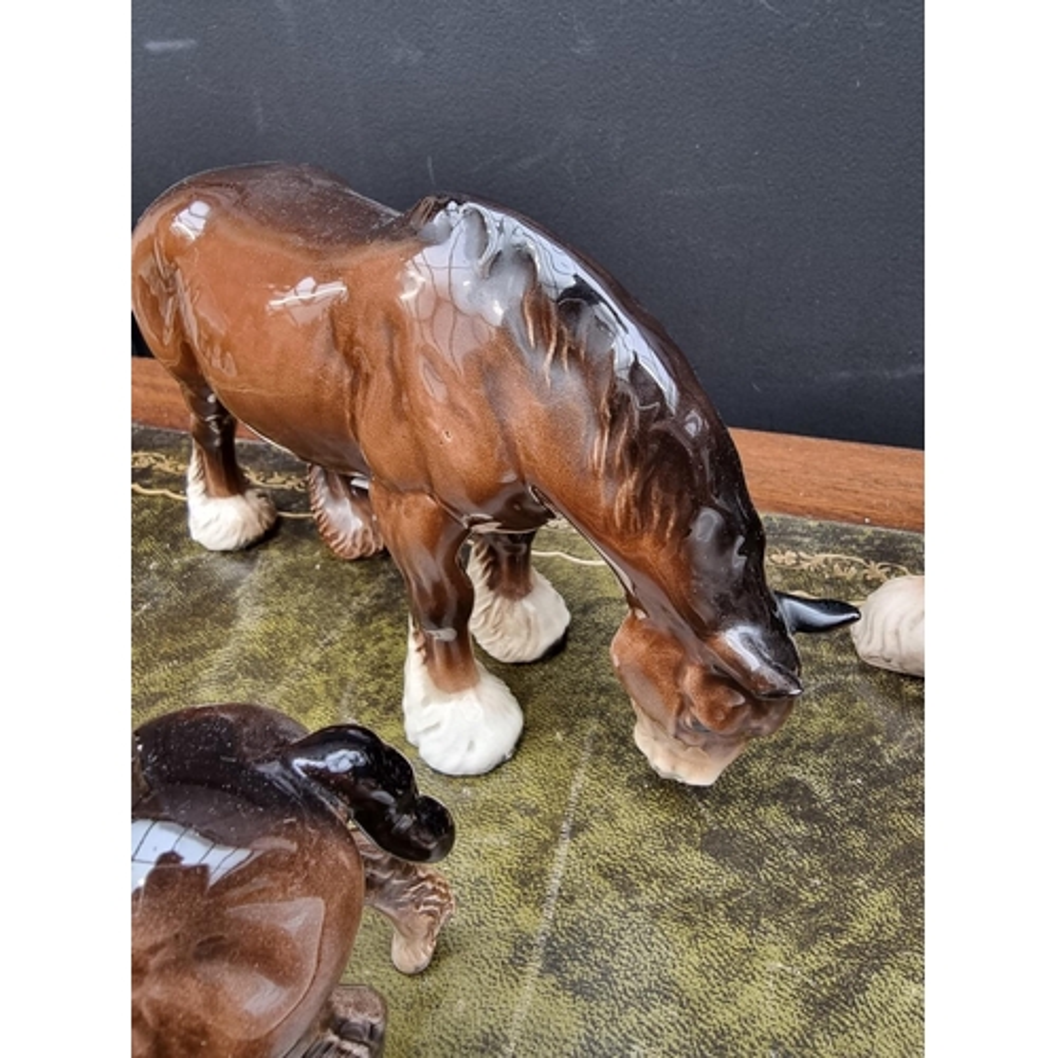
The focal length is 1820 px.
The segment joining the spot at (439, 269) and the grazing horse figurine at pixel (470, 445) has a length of 0.038 metres.
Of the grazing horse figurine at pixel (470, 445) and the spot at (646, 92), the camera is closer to the grazing horse figurine at pixel (470, 445).
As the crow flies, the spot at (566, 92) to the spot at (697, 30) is 0.043 metres.
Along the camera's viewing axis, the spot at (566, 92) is 0.529 metres out.
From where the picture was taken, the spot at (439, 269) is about 0.384 metres away.
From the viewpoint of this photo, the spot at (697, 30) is 0.509 metres away.
